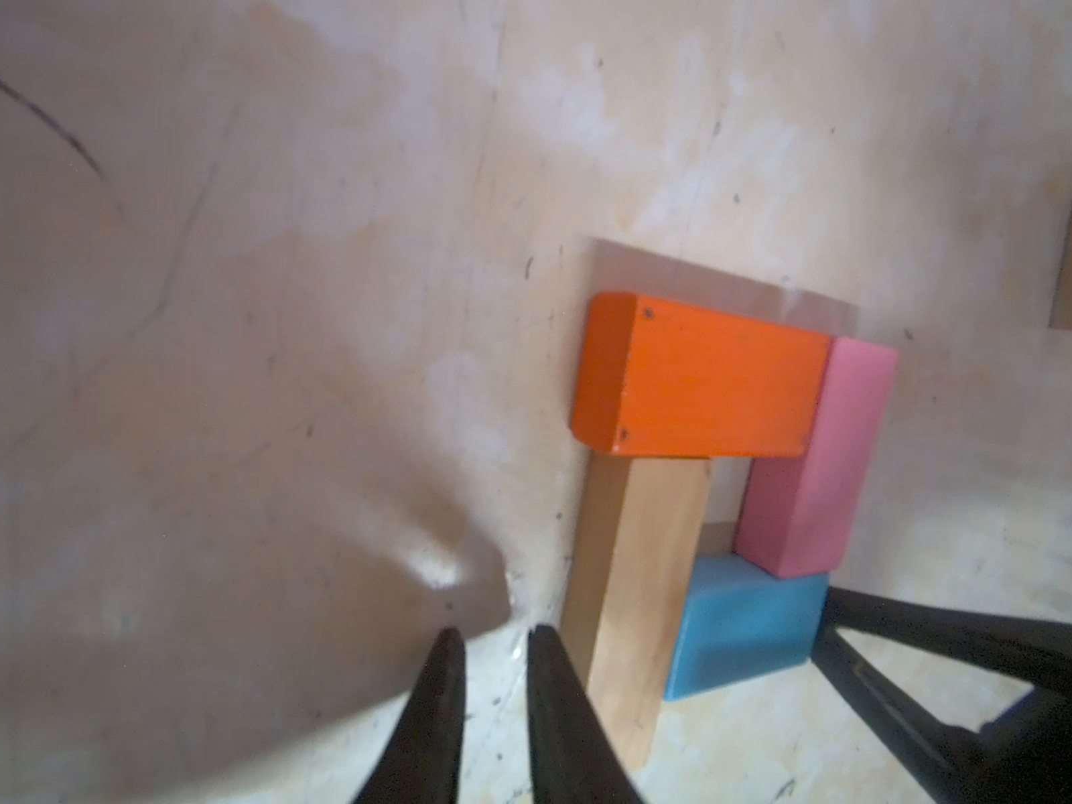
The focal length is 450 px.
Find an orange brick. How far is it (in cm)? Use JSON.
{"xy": [697, 383], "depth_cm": 9.2}
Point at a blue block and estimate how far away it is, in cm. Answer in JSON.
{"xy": [751, 618], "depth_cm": 11.8}
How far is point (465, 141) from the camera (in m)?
0.079
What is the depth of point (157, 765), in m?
0.077
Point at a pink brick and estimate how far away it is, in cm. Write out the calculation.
Position in the image: (800, 492)
Opposite edges: (779, 577), (846, 338)
Span in pixels = √((846 - 779)² + (577 - 338)²) = 248 px
Actual span ≈ 6.0 cm
Depth = focal length × actual span / span in pixels = 450 × 6.0 / 248 = 10.9 cm
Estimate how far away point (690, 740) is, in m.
0.141
